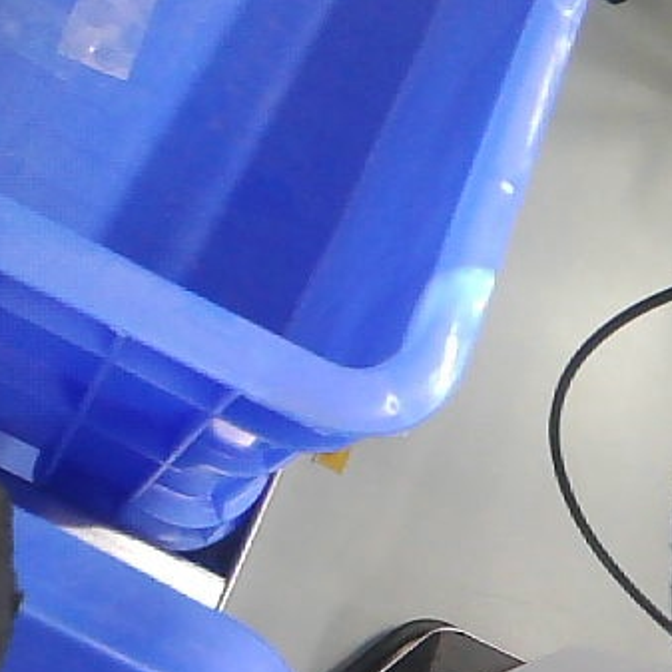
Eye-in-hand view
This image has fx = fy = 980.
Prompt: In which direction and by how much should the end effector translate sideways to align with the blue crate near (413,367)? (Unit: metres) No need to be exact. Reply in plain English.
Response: Measured sideways from the fingers, the position of the blue crate near (413,367) is 0.02 metres to the right.

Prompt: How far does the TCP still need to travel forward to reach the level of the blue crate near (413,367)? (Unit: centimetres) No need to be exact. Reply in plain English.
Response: The along-axis distance from the fingertips to the blue crate near (413,367) works out to 10 centimetres.

